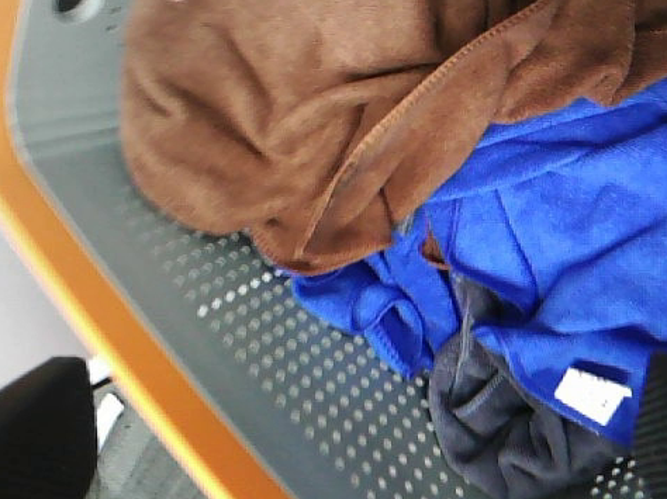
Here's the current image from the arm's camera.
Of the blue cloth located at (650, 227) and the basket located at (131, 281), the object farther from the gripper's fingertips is the basket.
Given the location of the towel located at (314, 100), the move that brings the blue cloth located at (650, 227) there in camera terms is 15 cm to the left, 6 cm up and 4 cm forward.
